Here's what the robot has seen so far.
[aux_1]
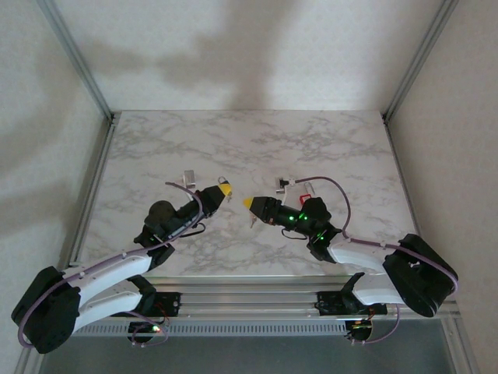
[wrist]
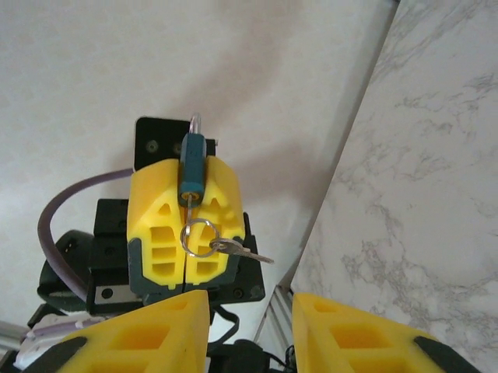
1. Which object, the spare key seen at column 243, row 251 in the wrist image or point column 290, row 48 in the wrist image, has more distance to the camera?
point column 290, row 48 in the wrist image
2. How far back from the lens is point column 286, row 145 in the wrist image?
0.702 m
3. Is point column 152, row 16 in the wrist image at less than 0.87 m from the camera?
yes
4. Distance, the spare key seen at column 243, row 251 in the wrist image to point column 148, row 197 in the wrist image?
0.050 m
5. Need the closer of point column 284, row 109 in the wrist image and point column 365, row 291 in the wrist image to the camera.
point column 365, row 291 in the wrist image
